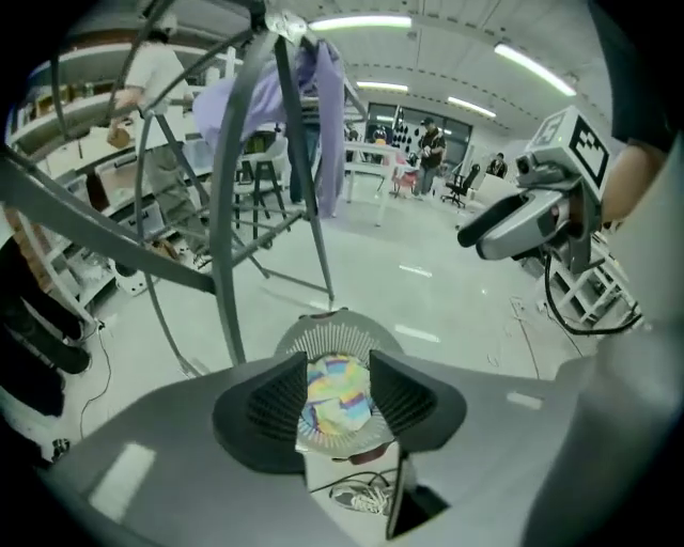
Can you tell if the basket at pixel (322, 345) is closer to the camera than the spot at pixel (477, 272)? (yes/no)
Yes
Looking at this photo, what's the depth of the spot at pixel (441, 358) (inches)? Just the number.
25.1
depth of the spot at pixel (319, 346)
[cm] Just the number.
52.3
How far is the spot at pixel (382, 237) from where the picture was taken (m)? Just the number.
1.456
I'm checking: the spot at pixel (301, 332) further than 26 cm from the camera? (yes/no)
Yes
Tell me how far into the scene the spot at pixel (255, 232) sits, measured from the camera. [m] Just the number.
1.135
